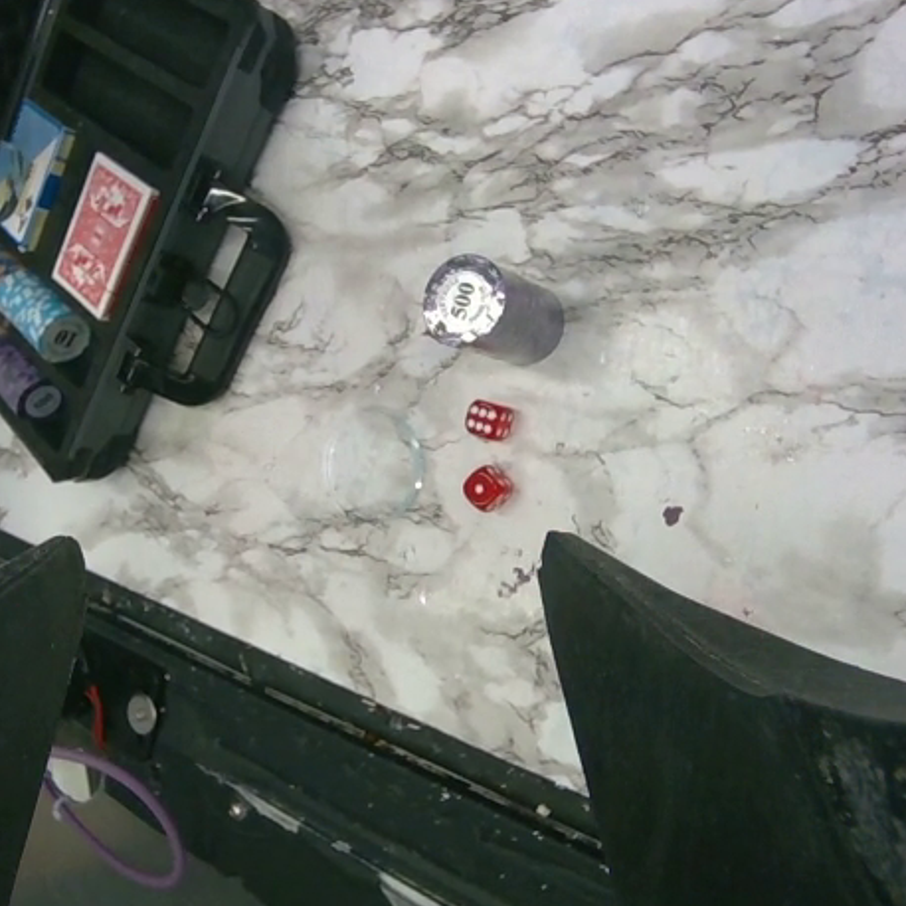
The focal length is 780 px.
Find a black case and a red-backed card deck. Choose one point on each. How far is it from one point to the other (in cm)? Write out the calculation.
Black case: pixel (167, 72), depth ≈ 47.2 cm
Red-backed card deck: pixel (113, 206), depth ≈ 49.0 cm
Gap in the image plane ≈ 8.6 cm
Depth gap = 49.0 − 47.2 = 1.8 cm
Distance = √(gap in the image plane² + depth gap²) = √(8.6² + 1.8²) = 8.8 cm
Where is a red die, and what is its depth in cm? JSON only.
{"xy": [487, 420], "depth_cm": 38.1}
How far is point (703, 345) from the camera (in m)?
0.34
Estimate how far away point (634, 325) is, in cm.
35.5
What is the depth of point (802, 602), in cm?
31.3
